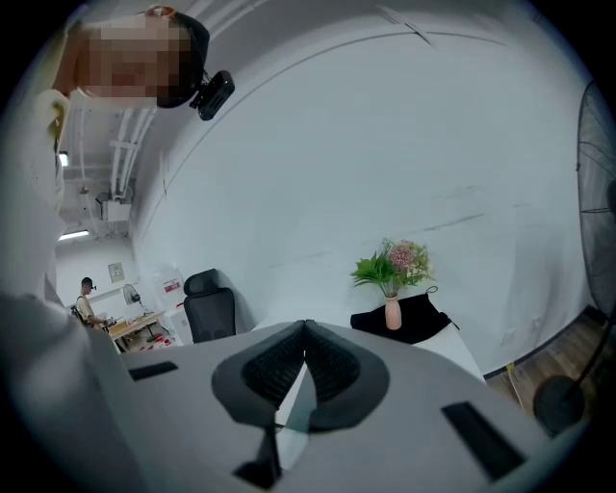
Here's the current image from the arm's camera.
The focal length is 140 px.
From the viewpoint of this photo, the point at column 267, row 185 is 67.1 centimetres away.
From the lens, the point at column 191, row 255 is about 105.1 centimetres away.
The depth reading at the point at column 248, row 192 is 71.9 centimetres.
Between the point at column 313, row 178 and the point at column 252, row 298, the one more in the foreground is the point at column 313, row 178.
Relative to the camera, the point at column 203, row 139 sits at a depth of 80.8 centimetres.
